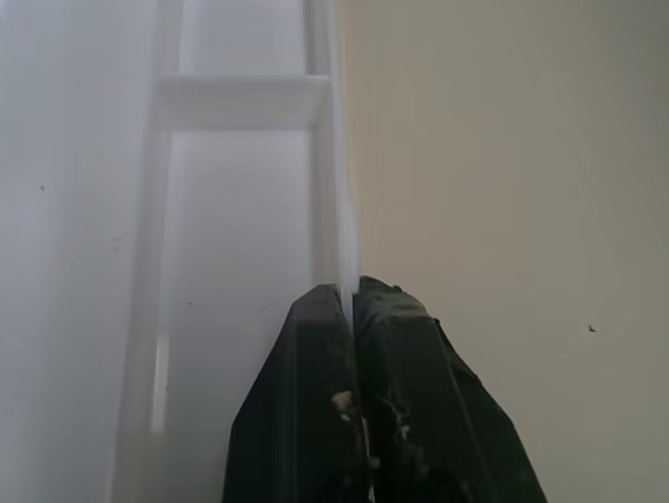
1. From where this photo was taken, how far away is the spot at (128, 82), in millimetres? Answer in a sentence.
The spot at (128, 82) lies at roughly 129 millimetres from the camera.
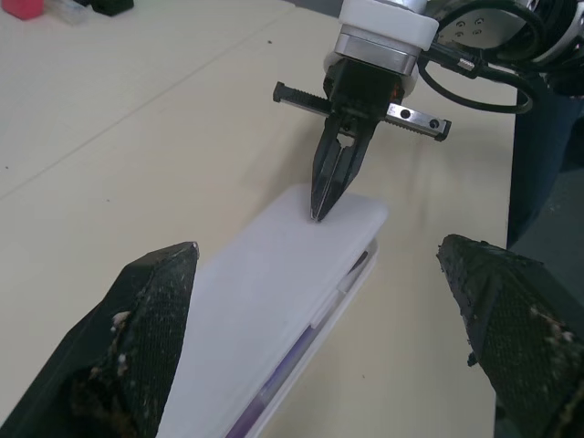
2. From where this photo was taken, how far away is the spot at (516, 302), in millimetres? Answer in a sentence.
The spot at (516, 302) lies at roughly 70 millimetres from the camera.
